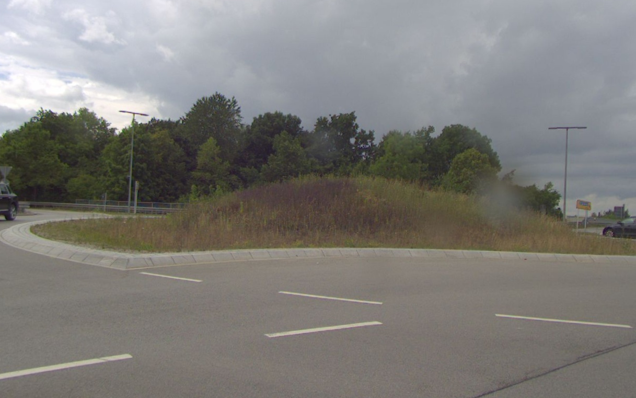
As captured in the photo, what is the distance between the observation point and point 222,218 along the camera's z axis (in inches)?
747

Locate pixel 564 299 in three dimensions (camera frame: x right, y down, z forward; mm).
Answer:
(3760, 1492, 8414)

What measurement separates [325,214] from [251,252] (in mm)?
8338

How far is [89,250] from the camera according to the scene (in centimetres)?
1051

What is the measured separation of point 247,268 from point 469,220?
14066mm

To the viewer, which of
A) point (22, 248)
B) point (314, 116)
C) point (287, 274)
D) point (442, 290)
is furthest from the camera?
point (314, 116)

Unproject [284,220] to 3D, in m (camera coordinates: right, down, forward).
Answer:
(-1.29, 0.78, 19.09)

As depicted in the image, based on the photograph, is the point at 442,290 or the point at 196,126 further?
the point at 196,126

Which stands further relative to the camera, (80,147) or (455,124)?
(455,124)

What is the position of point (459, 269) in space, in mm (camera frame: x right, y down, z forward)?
(3006, 1448, 11501)

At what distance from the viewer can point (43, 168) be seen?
190 feet

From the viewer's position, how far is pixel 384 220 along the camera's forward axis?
20.3m

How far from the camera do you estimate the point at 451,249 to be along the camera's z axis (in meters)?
14.6

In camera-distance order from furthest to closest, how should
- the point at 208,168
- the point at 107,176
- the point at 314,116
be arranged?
the point at 314,116, the point at 208,168, the point at 107,176

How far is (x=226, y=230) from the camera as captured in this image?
57.2 feet

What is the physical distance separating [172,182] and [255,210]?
143 ft

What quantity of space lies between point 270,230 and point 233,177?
157ft

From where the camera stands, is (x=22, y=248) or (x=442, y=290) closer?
(x=442, y=290)

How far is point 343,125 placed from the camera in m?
72.0

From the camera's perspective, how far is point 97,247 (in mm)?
11270

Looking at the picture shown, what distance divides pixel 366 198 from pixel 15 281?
16.4 meters

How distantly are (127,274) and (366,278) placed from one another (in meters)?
4.21

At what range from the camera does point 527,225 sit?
2299cm
